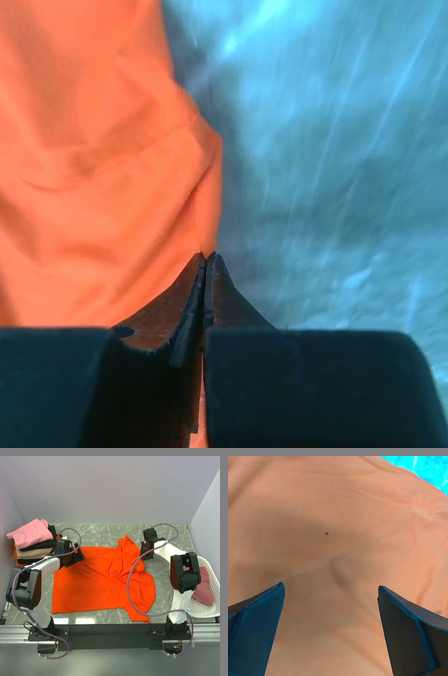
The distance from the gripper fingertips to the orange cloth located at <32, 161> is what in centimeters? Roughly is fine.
9cm
